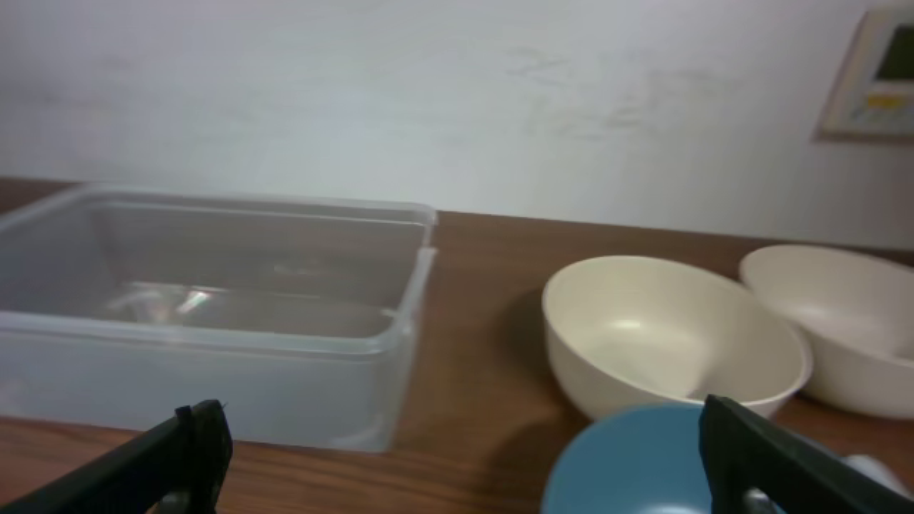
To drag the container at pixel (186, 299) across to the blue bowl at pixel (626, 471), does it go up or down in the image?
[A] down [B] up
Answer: A
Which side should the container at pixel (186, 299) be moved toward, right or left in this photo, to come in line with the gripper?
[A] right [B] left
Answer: A
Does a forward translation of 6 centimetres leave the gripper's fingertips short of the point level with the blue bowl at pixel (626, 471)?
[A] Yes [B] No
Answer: A
